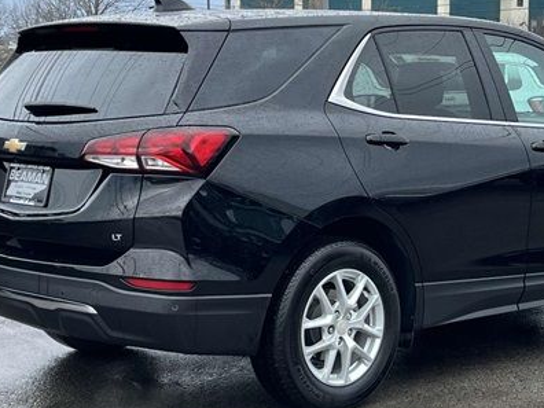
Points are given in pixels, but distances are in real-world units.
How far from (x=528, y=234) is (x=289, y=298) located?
1.58 metres

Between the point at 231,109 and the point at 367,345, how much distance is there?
4.26 ft

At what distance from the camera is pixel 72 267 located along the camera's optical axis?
4586mm

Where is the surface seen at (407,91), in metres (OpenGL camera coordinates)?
(0.66, 0.55, -5.24)

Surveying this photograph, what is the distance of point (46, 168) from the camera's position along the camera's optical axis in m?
4.69

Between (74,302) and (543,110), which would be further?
(543,110)

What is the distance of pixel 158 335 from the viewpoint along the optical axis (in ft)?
14.7

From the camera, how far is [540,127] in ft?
18.8

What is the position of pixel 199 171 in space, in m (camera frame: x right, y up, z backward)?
(-0.30, 0.14, -4.45)

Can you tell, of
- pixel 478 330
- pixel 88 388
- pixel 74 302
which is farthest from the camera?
pixel 478 330

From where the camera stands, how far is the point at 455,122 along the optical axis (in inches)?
210

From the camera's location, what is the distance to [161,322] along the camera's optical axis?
4435 mm

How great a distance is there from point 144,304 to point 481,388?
74.5 inches

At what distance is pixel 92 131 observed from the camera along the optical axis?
15.0ft

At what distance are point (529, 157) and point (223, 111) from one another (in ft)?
6.05

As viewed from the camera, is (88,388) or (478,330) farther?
(478,330)

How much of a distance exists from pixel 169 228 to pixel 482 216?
1.75 m

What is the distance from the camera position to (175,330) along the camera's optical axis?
445cm

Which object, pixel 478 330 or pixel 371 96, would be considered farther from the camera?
pixel 478 330

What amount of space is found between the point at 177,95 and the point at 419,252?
1.41m

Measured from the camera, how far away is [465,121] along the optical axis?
5.40 metres

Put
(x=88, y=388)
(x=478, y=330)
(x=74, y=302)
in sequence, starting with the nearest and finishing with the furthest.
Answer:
(x=74, y=302), (x=88, y=388), (x=478, y=330)

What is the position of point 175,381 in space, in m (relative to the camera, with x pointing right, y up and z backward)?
(-0.49, -0.90, -5.52)
